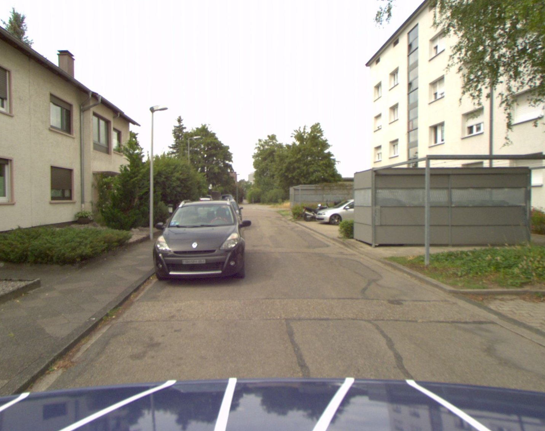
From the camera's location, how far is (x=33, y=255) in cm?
637

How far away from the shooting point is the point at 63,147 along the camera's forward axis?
13.0 m

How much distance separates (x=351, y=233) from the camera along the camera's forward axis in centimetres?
1243

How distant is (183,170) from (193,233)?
778 inches

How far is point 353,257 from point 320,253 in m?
0.98

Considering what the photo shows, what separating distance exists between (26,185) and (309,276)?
988cm

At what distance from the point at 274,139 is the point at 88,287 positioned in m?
53.8

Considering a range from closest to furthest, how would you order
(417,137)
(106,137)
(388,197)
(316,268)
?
1. (316,268)
2. (388,197)
3. (106,137)
4. (417,137)

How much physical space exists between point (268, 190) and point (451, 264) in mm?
43010

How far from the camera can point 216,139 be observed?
152 feet

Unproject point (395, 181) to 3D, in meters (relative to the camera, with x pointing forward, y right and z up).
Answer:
(10.41, 3.45, 1.00)

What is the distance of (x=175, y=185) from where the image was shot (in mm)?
23583

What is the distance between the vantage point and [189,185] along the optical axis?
82.6ft

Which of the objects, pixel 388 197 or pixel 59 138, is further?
pixel 59 138

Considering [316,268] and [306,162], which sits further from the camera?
[306,162]

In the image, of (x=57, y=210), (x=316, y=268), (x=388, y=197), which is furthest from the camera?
(x=57, y=210)

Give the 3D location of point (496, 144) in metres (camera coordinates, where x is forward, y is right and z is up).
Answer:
(17.68, 10.45, 3.40)

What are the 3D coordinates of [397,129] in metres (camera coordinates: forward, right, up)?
(28.11, 9.54, 6.70)

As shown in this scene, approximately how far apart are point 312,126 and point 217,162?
17.8m

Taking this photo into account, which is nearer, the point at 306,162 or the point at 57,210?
the point at 57,210

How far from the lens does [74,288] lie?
19.0 feet

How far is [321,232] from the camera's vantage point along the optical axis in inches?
665

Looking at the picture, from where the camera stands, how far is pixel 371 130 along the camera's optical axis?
33.5 meters
